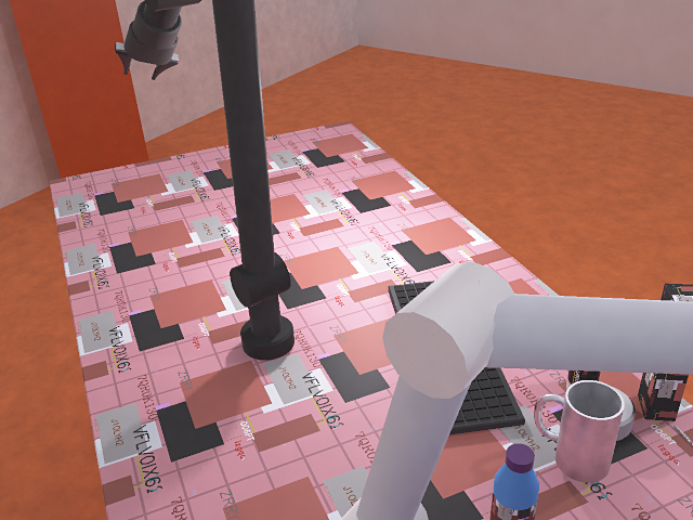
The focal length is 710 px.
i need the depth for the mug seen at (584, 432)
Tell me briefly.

Estimated at 0.86 m.

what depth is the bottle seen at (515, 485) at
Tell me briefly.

Around 0.76 m.

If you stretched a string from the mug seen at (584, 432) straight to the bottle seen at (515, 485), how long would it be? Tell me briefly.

Roughly 0.15 m.

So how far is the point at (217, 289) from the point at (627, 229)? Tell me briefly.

It comes to 1.84 m.

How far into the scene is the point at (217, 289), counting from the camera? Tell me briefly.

1.31 m or so.

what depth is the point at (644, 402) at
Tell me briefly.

Estimated at 0.99 m.

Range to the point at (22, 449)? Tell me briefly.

I'd say 1.83 m.

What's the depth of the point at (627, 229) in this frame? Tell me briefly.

It's 2.61 m away.

